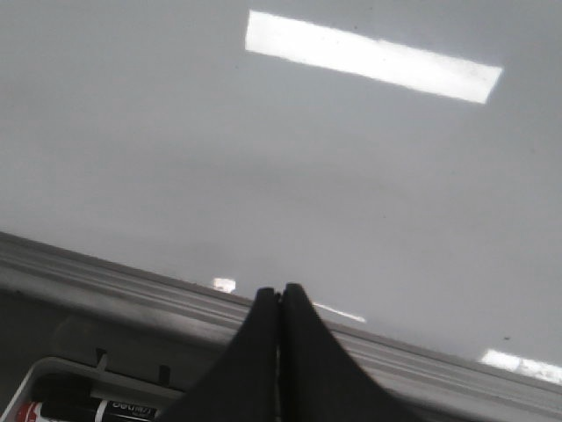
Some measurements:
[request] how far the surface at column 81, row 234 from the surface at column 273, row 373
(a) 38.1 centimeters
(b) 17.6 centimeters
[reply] b
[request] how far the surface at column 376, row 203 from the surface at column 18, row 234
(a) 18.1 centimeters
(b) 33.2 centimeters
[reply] a
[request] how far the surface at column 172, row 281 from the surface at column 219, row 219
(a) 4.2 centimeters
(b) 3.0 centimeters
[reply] a
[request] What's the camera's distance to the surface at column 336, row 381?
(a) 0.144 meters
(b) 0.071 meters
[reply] b
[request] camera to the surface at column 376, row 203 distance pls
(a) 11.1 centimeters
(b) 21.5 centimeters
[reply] b
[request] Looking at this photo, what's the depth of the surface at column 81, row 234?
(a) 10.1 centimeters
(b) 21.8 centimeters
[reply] b
